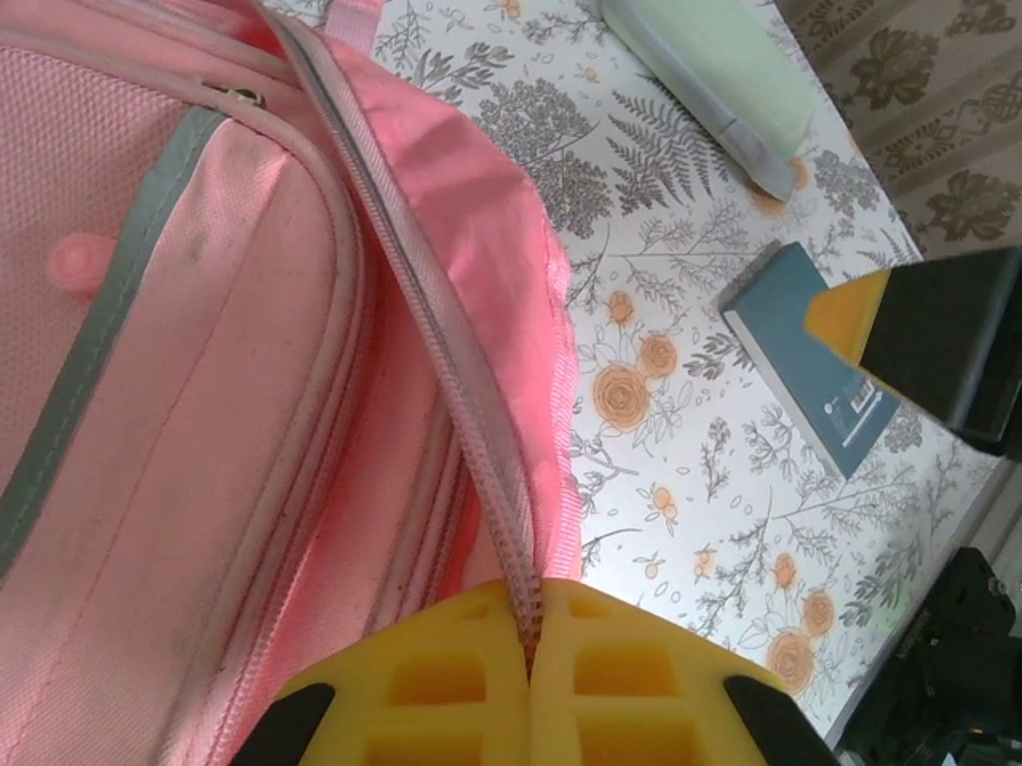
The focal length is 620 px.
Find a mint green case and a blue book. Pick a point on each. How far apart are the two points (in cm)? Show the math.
Mint green case: at (719, 72), depth ≈ 40.5 cm
Blue book: at (807, 375), depth ≈ 42.8 cm
Gap in the image plane ≈ 21.0 cm
Depth gap = 42.8 - 40.5 = 2.3 cm
Straight-line distance = √(gap in the image plane² + depth gap²) = √(21.0² + 2.3²) = 21.1 cm
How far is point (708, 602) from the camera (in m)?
0.371
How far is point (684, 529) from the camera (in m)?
0.374
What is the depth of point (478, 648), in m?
0.071
